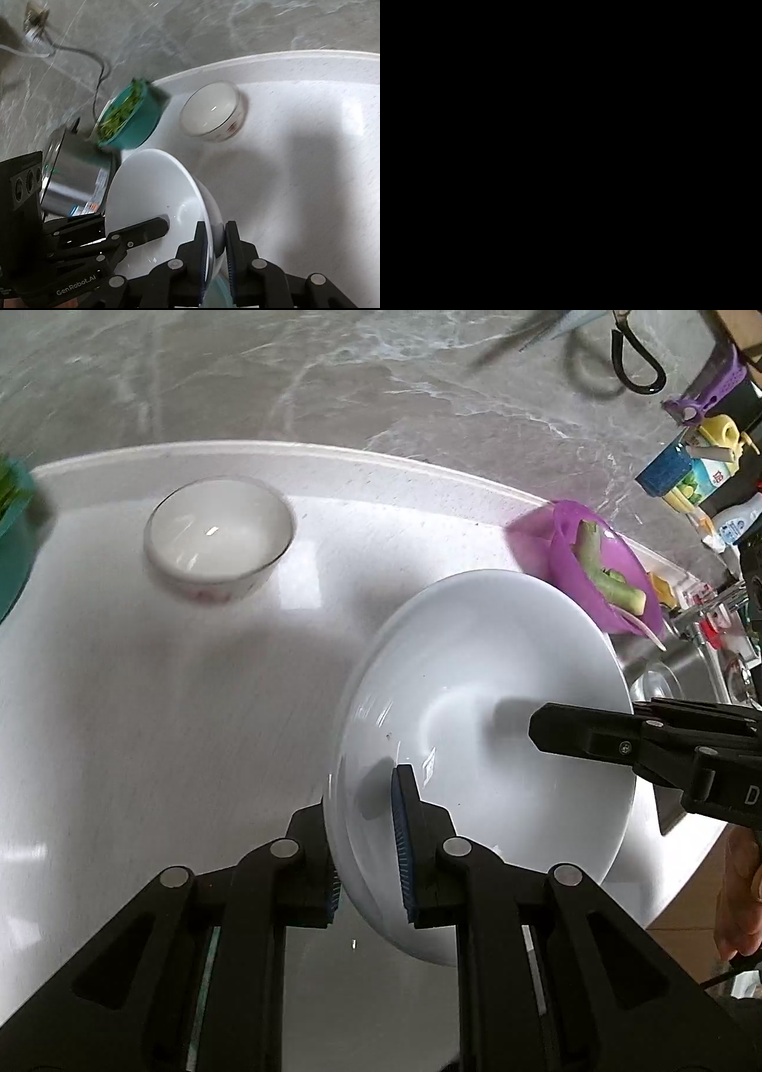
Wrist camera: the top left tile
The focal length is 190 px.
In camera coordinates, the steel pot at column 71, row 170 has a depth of 0.410 metres.
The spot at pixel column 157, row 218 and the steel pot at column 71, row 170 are 0.362 metres apart.
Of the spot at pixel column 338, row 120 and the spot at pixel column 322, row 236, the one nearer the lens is the spot at pixel column 322, row 236.
